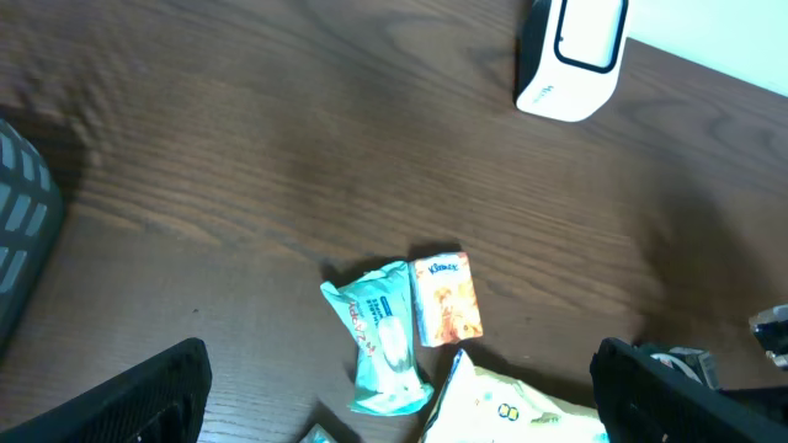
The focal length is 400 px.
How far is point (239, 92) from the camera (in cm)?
35.5
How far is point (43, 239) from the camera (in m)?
0.272
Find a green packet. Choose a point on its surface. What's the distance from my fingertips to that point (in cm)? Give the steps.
Where the fingertips would meet: at (393, 363), depth: about 9.5 cm
Green packet: at (371, 303), depth: about 31.5 cm
Forward = object depth - fingertip depth = 31.5 - 9.5 = 22.0 cm
Right of the fingertips: about -2.0 cm
Down from the fingertips: about 3.0 cm
Distance = sqrt(forward^2 + right^2 + down^2) = sqrt(22.0^2 + (-2.0)^2 + 3.0^2) = 22.3 cm
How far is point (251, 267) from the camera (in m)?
0.330
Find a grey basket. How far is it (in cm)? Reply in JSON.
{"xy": [31, 202], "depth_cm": 23.9}
